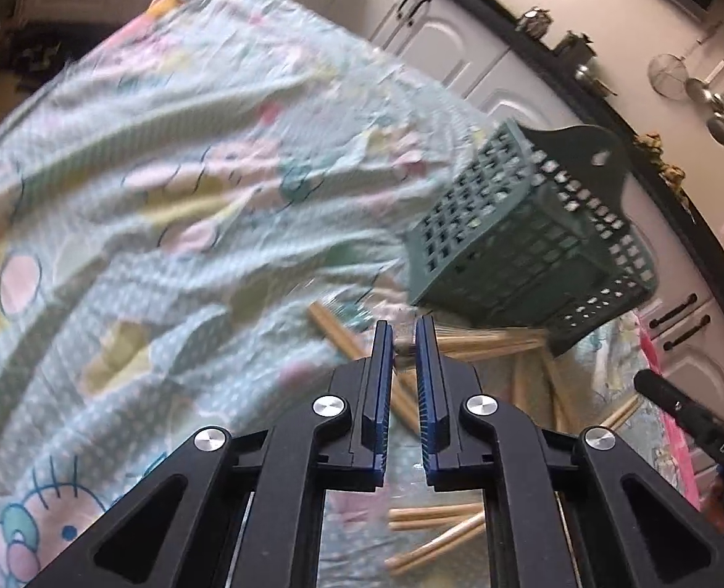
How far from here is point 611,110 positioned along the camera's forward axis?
3.326 ft

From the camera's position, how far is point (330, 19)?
1.25 meters

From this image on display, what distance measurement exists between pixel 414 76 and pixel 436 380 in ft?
1.88

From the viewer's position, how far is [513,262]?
0.22 metres

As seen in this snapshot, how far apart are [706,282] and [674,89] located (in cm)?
80.5

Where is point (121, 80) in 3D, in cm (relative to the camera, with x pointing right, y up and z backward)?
(-18.3, 14.7, -20.7)

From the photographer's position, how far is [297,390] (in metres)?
0.17

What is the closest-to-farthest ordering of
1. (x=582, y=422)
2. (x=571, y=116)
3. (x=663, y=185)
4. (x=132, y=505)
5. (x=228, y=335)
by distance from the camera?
1. (x=132, y=505)
2. (x=228, y=335)
3. (x=582, y=422)
4. (x=663, y=185)
5. (x=571, y=116)

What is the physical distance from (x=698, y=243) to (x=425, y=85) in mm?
628

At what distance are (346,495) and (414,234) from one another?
19.4cm

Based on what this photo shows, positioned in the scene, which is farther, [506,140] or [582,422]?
[582,422]

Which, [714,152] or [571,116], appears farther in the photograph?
[714,152]

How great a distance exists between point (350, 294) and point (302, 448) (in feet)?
0.54

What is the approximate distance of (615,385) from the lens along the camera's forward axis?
0.35m

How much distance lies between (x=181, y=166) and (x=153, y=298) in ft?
0.30

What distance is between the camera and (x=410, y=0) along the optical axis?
96.3 centimetres

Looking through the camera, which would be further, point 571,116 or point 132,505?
point 571,116

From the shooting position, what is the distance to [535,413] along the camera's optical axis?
258 mm

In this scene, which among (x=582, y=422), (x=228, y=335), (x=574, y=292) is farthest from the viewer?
(x=582, y=422)

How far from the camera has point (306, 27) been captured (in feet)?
1.40

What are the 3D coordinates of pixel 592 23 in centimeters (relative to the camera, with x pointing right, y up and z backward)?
(86.6, 101.1, -97.2)

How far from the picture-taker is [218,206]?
0.685 feet

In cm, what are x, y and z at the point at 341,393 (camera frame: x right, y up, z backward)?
(-0.5, -2.3, -8.6)
